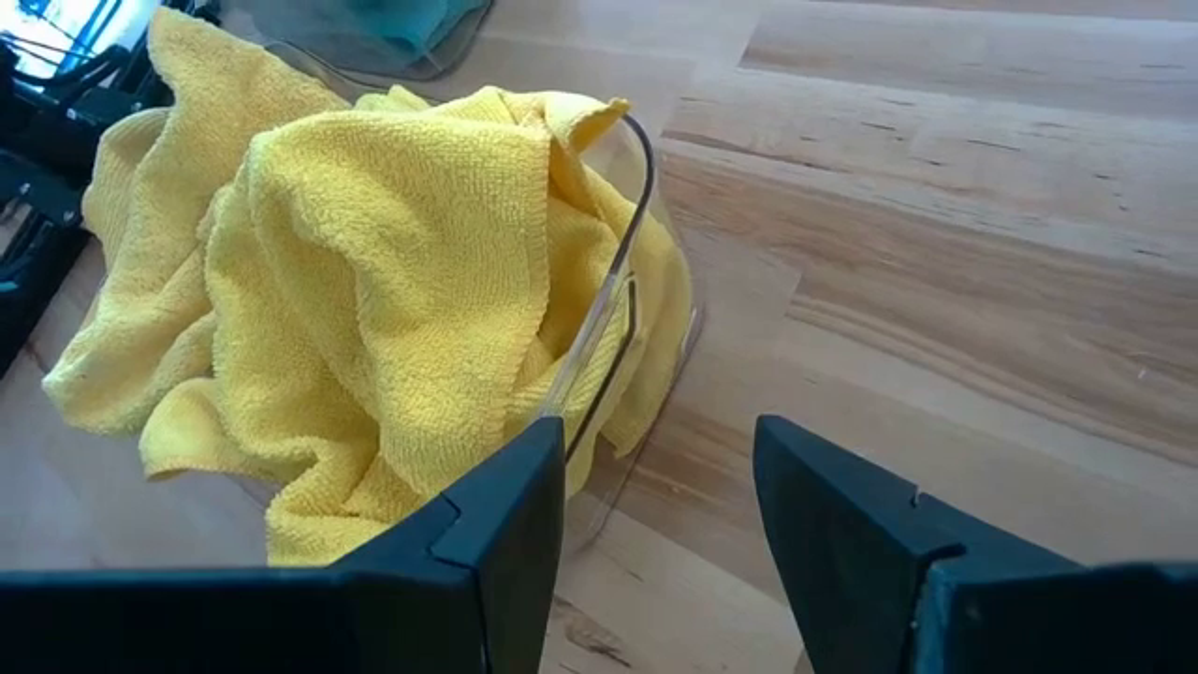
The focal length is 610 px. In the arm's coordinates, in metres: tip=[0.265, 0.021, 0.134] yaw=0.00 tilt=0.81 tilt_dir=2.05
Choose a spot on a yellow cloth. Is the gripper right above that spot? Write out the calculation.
Yellow cloth: at (360, 249)
Where the gripper would land: (804, 500)
Gap right in the picture ≈ -0.093 m
Gap up in the picture ≈ 0.062 m
Picture right, in the arm's axes = (cos(yaw), sin(yaw)) = (cos(0.00), sin(0.00)) = (1.000, 0.000)
Picture up, in the arm's axes = (-sin(yaw), cos(yaw)) = (0.000, 1.000)
Move = gap right × picture right + gap up × picture up = -0.093 × (1.000, 0.000) + 0.062 × (0.000, 1.000) = (-0.093, 0.062) m
Target = tip + move = (0.265, 0.021) + (-0.093, 0.062) = (0.172, 0.083) m
Length of the move = √((-0.093)² + 0.062²) = 0.112 m
Lined up (within 0.02 m)? 0.112 ≥ 0.02, so no
